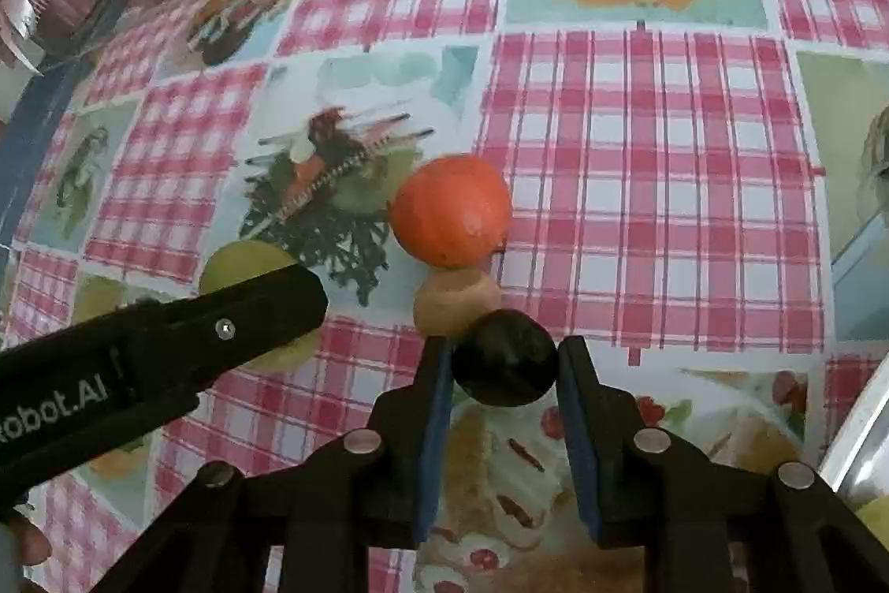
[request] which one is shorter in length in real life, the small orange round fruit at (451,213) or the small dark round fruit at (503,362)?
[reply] small dark round fruit
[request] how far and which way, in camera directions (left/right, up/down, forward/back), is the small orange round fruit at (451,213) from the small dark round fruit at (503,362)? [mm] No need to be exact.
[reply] left by 14; up by 37; forward by 21
